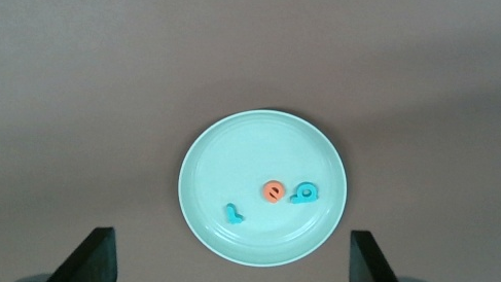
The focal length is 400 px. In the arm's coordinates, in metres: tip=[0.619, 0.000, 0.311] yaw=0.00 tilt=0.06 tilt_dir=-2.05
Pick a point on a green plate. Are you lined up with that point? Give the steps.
Green plate: pixel (229, 153)
Going straight down, the gripper lands at: (257, 101)
Offset right in the image ~ -0.034 m
Offset up in the image ~ -0.063 m
Image right, in the arm's axes = (cos(yaw), sin(yaw)) = (cos(0.00), sin(0.00)) = (1.000, 0.000)
Image up, in the arm's axes = (-sin(yaw), cos(yaw)) = (0.000, 1.000)
Move = offset right * image right + offset up * image up = -0.034 * (1.000, 0.000) + (-0.063) * (0.000, 1.000) = (-0.034, -0.063) m
Goal = tip + move = (0.619, 0.000) + (-0.034, -0.063) = (0.585, -0.063) m
Distance to move = sqrt((-0.034)**2 + (-0.063)**2) = 0.072 m
Lined up (within 0.02 m)? 0.072 >= 0.02, so no
